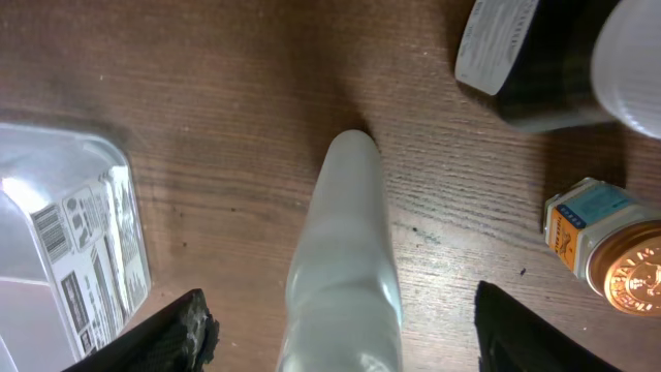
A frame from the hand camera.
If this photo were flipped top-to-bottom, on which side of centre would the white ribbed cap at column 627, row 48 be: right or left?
Right
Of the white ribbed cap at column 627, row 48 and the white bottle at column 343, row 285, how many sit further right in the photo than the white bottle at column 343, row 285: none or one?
One
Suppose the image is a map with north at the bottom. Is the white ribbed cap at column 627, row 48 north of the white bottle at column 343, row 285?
No
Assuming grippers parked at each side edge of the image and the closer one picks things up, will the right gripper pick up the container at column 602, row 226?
Yes
